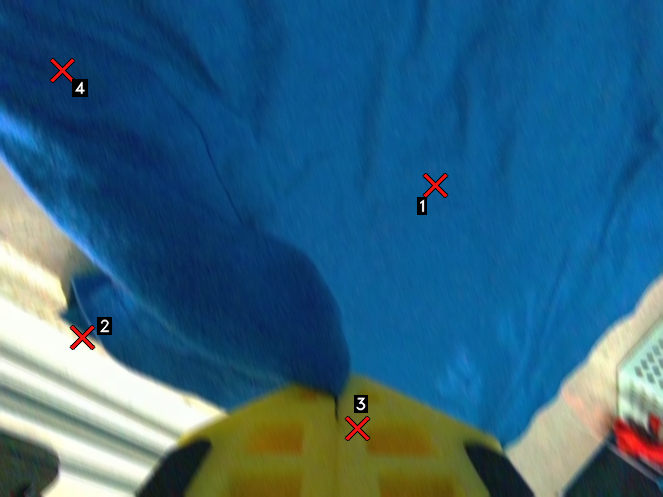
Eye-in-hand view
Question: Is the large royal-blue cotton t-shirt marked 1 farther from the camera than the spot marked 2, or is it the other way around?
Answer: Checking the large royal-blue cotton t-shirt marked 1 against the spot marked 2, the farther from the camera turns out to be the large royal-blue cotton t-shirt marked 1.

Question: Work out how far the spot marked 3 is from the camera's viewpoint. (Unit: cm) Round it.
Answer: In camera coordinates, the spot marked 3 has a depth of 7 cm.

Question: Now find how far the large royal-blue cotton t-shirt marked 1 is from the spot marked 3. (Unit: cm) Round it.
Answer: The real-world distance between the spot marked 3 and the large royal-blue cotton t-shirt marked 1 is approximately 20 cm.

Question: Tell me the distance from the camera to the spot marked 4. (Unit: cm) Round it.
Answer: The z-distance from the camera to the spot marked 4 is 13 cm.

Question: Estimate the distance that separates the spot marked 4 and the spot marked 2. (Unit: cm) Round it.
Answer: The segment joining the spot marked 4 and the spot marked 2 has a length of 12 cm.

